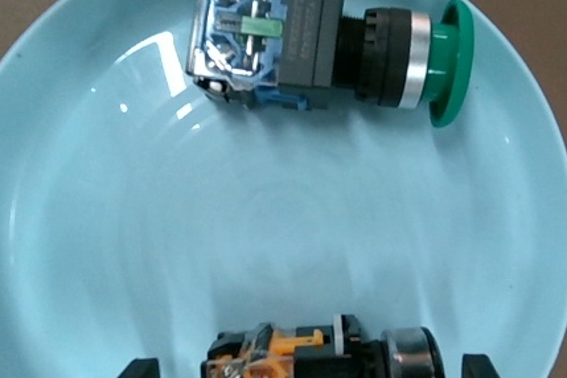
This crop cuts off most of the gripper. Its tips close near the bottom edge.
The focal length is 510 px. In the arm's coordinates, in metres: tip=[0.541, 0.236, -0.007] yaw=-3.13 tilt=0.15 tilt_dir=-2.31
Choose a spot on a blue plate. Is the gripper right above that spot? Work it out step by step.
Blue plate: pixel (52, 247)
Going straight down, the gripper lands at: (314, 367)
Error right in the picture ≈ -0.080 m
Error up in the picture ≈ 0.041 m
Picture right, in the arm's axes = (cos(yaw), sin(yaw)) = (cos(-3.13), sin(-3.13)) = (-1.000, -0.012)
Picture up, in the arm's axes = (-sin(yaw), cos(yaw)) = (0.012, -1.000)
Move = error right × picture right + error up × picture up = -0.080 × (-1.000, -0.012) + 0.041 × (0.012, -1.000) = (0.080, -0.040) m
New position = tip + move = (0.541, 0.236) + (0.080, -0.040) = (0.621, 0.196) m
Distance to move = √(0.080² + (-0.040)²) = 0.089 m
Lined up (within 0.02 m)? 0.089 ≥ 0.02, so no
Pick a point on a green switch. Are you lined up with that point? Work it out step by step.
Green switch: pixel (316, 48)
Going straight down, the gripper lands at: (314, 367)
Error right in the picture ≈ 0.002 m
Error up in the picture ≈ 0.095 m
Picture right, in the arm's axes = (cos(yaw), sin(yaw)) = (cos(-3.13), sin(-3.13)) = (-1.000, -0.012)
Picture up, in the arm's axes = (-sin(yaw), cos(yaw)) = (0.012, -1.000)
Move = error right × picture right + error up × picture up = 0.002 × (-1.000, -0.012) + 0.095 × (0.012, -1.000) = (-0.001, -0.095) m
New position = tip + move = (0.541, 0.236) + (-0.001, -0.095) = (0.540, 0.141) m
Distance to move = √((-0.001)² + (-0.095)²) = 0.095 m
Lined up (within 0.02 m)? 0.095 ≥ 0.02, so no
